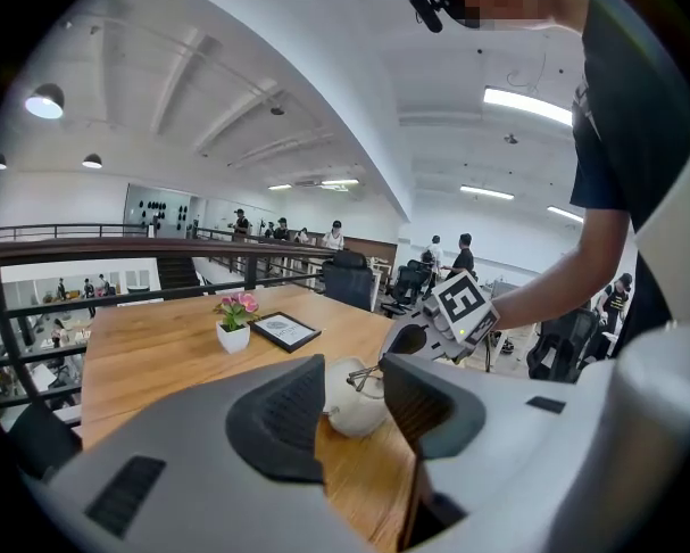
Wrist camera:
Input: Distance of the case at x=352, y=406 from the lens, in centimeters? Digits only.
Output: 28.1
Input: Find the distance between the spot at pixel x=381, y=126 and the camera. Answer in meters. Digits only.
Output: 1.748
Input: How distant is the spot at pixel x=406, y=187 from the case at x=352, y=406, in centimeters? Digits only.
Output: 397.1
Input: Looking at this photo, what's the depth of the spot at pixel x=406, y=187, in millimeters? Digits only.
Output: 3328
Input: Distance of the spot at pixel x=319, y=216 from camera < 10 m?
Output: Yes
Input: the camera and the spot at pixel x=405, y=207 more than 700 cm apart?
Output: No
